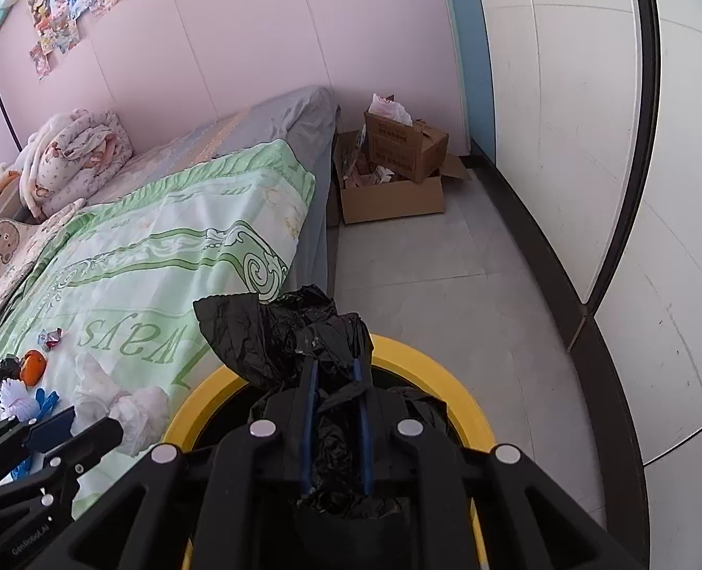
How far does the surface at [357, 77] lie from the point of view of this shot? About 125.4 centimetres.
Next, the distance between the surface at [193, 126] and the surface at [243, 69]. About 43.0 centimetres.
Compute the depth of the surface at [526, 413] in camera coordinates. About 65.8 centimetres.
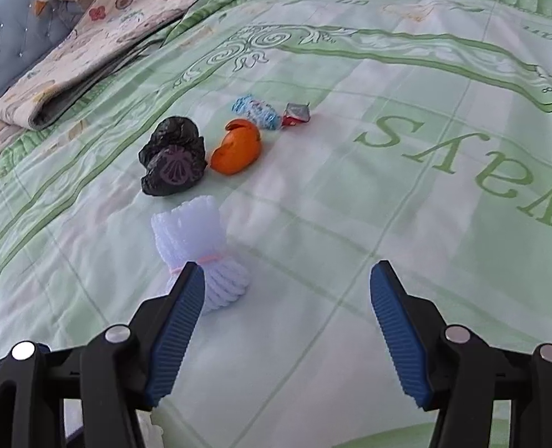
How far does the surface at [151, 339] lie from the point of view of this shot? About 8.0 centimetres.
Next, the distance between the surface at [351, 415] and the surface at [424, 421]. About 4.4 centimetres.
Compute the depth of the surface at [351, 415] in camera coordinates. About 17.5 centimetres.
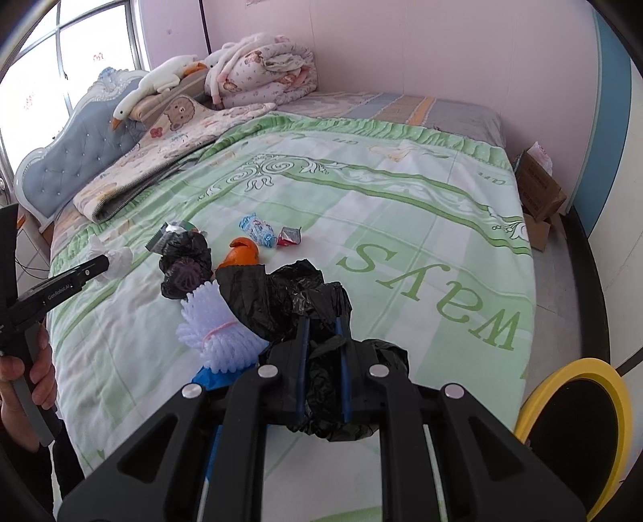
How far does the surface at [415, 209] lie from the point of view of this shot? About 33.7 centimetres.
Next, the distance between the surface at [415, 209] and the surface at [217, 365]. About 31.6 centimetres.
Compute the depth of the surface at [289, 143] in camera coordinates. About 61.3 centimetres.
